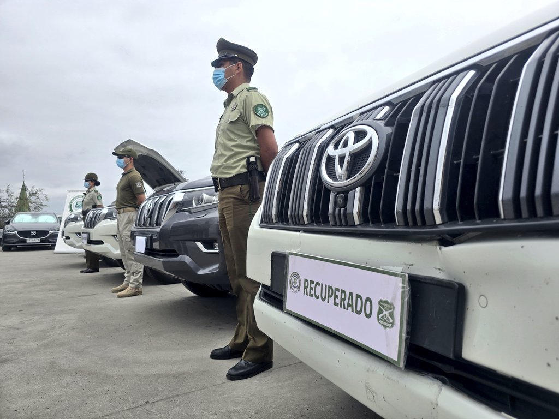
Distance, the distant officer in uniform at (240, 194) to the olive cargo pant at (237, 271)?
0.44m

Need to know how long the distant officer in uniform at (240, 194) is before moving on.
1.91m

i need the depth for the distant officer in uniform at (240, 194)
3.19m

